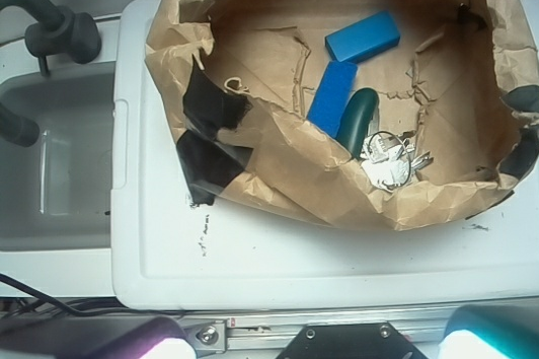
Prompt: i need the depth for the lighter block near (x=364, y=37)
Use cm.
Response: 29.1 cm.

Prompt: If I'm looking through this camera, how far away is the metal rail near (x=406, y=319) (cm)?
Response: About 28.3 cm from the camera.

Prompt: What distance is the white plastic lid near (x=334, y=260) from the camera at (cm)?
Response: 28.3 cm or so.

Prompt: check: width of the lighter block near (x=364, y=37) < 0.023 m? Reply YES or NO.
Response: NO

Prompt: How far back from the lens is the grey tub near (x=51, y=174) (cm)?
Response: 31.2 cm from the camera.

